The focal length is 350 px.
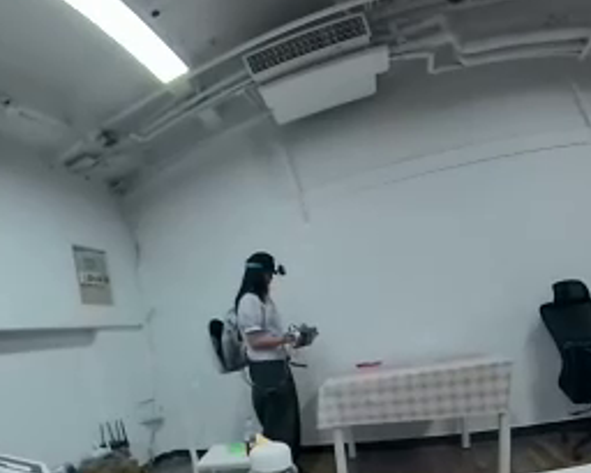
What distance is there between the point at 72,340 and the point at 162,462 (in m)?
1.545

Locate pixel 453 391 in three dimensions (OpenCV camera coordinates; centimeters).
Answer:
(85.5, 71.4, 173.8)

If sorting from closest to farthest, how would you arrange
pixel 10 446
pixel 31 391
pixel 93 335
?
pixel 10 446
pixel 31 391
pixel 93 335

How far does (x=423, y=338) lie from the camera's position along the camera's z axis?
279.5 centimetres

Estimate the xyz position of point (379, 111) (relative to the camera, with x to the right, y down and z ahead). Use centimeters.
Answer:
(74.1, -107.5, 330.0)

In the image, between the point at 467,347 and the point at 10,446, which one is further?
the point at 467,347

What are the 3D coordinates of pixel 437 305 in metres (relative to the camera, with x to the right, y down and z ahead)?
(1.125, 0.479, 2.843)

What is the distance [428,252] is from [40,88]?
3187mm

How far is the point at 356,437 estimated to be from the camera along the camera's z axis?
2.670 metres

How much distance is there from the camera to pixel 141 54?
2.004m

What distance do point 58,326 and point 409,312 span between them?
2756 millimetres

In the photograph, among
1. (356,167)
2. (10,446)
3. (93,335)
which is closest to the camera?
(10,446)

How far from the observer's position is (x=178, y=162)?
11.606 feet

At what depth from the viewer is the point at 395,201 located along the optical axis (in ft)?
10.160

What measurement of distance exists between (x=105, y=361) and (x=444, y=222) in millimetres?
3050

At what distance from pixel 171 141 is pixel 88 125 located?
934 millimetres

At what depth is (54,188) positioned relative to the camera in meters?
2.632

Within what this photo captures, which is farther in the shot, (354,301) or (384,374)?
(354,301)

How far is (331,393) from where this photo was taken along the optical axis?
184.9 centimetres

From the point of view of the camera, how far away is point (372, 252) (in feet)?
9.932

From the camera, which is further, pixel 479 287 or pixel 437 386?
pixel 479 287

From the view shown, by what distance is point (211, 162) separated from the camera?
11.459 feet

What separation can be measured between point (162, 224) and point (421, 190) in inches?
92.60
